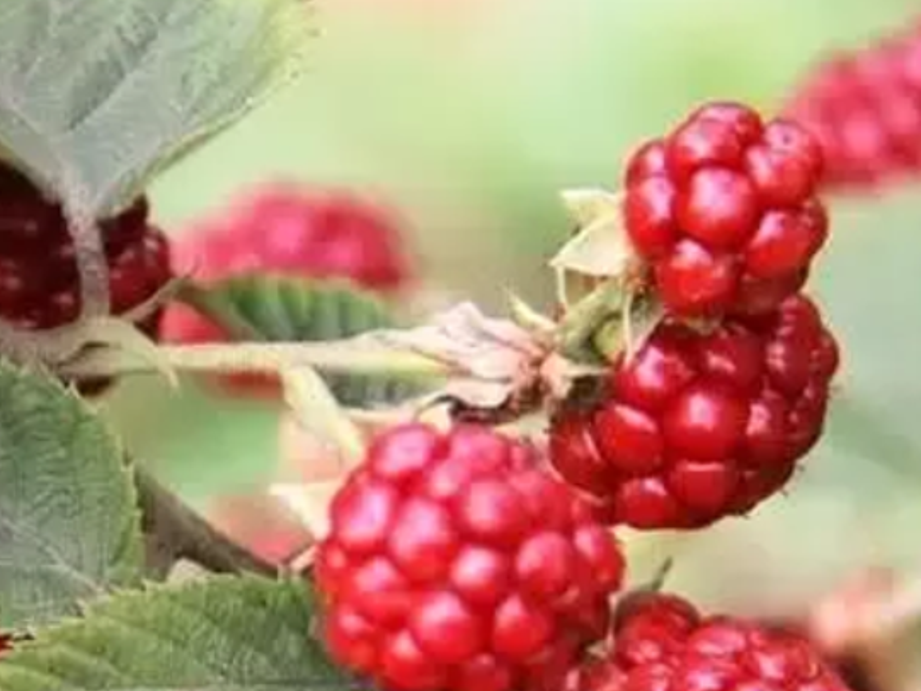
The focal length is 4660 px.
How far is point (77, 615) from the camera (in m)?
0.25
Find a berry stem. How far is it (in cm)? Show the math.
Pixel: (263, 358)
Edges: (62, 368), (443, 365)
Size in pixels = √((443 − 62)² + (368 − 365)²) = 381 px
True size ≈ 2.0 cm
Distance from the camera = focal length × true size / size in pixels = 4660 × 2.0 / 381 = 24.5 cm
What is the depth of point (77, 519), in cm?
25.1
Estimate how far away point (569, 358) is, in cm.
24.8
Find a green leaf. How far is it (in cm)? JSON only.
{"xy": [177, 661], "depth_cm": 24.4}
